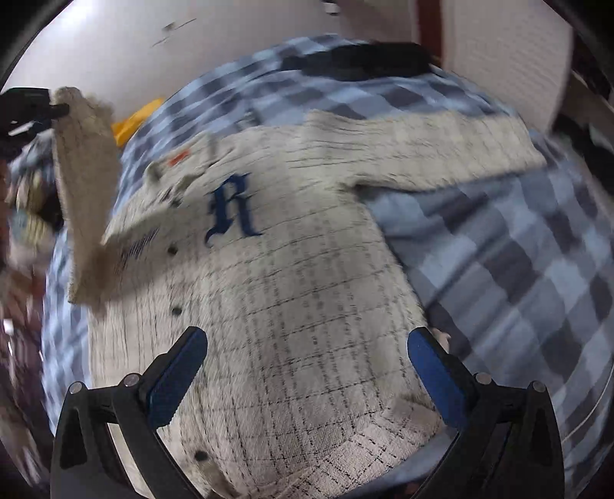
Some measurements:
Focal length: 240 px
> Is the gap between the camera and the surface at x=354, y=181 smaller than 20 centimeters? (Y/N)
N
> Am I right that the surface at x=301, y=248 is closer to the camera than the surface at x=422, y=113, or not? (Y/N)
Y
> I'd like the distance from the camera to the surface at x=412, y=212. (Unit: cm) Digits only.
26.0
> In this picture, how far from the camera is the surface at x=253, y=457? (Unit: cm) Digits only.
18.0
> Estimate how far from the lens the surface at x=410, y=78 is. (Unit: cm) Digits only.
38.5
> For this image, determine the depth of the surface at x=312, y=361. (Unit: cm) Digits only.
21.3
